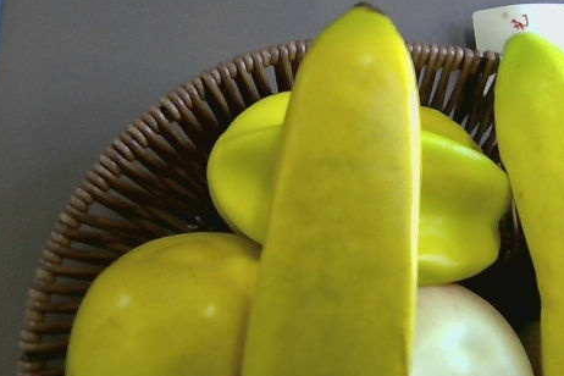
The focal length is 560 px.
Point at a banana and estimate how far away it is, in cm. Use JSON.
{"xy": [332, 310], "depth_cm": 12.5}
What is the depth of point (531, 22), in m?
0.25
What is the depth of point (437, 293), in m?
0.17
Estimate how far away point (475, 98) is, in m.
0.22
